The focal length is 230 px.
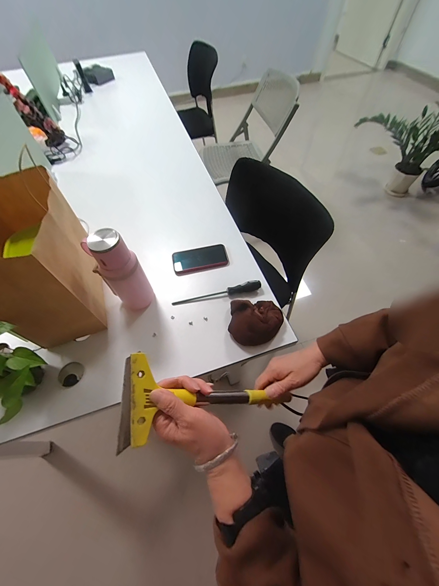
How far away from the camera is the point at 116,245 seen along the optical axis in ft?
1.515

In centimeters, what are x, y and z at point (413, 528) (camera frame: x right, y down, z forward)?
(11.5, 13.9, 13.9)

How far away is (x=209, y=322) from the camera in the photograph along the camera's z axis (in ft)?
1.928

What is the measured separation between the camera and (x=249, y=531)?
0.242 meters

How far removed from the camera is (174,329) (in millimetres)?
582

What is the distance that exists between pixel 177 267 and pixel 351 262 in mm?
1668

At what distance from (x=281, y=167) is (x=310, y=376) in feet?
7.717

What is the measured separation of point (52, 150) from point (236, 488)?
1331mm

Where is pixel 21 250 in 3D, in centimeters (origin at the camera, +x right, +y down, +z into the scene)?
(-44.2, -9.4, 52.3)

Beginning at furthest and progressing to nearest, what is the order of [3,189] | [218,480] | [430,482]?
[3,189], [218,480], [430,482]

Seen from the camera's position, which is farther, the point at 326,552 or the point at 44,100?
the point at 44,100

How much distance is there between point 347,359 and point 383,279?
6.101 ft

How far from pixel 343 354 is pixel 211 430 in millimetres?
235

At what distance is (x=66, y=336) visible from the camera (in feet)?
1.844

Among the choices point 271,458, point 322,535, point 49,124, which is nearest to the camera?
point 322,535

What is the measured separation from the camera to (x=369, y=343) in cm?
36.1

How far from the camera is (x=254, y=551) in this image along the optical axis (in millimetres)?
231

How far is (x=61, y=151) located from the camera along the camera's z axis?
101.8cm

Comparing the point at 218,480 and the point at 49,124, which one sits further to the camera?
the point at 49,124

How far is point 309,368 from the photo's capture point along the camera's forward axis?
38.0 cm

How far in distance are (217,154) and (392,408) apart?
5.313 feet

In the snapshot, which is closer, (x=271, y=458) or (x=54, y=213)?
(x=271, y=458)

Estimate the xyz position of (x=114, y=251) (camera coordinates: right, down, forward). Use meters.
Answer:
(-0.207, -0.081, 0.461)
